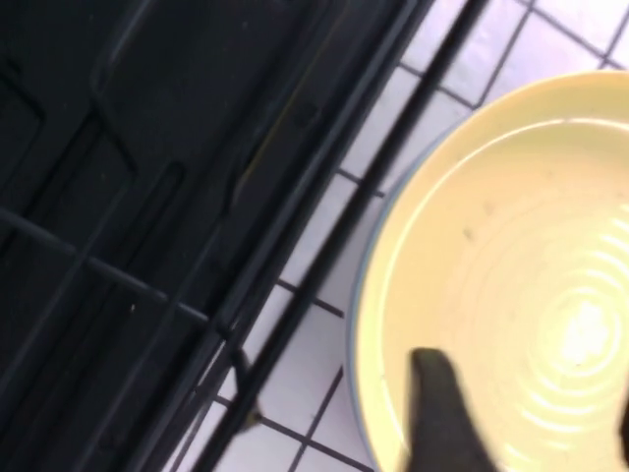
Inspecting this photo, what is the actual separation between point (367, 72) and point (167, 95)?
0.075m

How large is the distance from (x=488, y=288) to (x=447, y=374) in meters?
0.126

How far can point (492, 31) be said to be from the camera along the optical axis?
249mm

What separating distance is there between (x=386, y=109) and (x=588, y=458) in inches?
6.08

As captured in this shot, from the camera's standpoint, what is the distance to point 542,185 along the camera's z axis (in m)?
0.218

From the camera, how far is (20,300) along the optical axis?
0.659 feet

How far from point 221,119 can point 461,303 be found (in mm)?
109

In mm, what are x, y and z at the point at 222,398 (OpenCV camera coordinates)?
(-35, 58, 221)

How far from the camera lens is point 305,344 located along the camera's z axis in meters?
0.229

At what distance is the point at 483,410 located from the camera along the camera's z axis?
21.8 cm

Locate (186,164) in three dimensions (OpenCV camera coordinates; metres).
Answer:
(-0.046, -0.027, 0.212)

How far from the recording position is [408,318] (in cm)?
21.1

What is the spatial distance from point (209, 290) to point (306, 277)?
0.038 m

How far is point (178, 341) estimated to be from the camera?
0.210 metres

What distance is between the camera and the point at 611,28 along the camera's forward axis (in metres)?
0.261

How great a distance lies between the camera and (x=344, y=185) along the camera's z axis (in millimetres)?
234

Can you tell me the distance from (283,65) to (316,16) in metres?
0.023

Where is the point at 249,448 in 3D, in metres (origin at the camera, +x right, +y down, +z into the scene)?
(-0.025, 0.077, 0.223)
